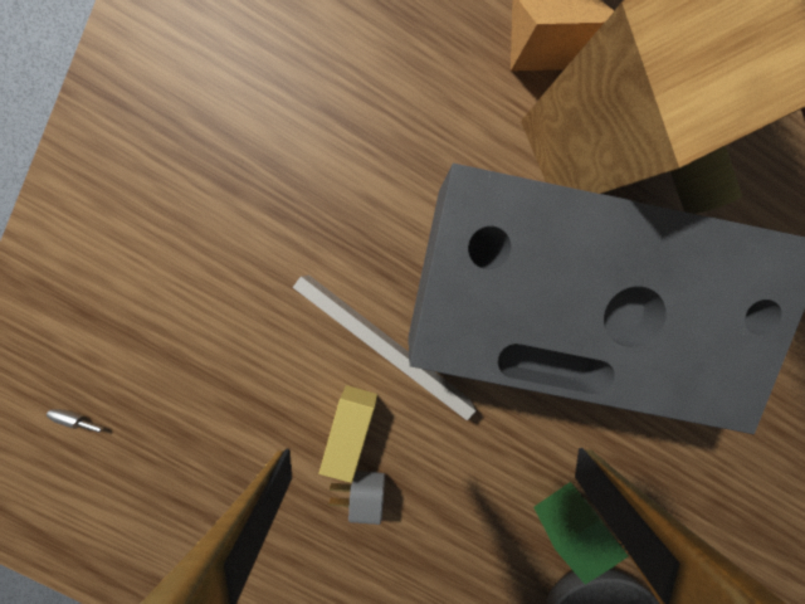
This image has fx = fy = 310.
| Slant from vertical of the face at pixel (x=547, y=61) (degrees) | 0 |
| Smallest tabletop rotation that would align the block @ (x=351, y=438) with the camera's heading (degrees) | 13 |
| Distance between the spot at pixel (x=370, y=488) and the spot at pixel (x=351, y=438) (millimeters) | 43 |
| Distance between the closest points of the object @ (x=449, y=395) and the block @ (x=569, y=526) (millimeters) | 105 |
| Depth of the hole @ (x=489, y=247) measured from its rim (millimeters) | 44 |
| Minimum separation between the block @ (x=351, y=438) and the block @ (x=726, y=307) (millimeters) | 51 |
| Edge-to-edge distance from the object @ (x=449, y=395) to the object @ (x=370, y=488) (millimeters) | 79 |
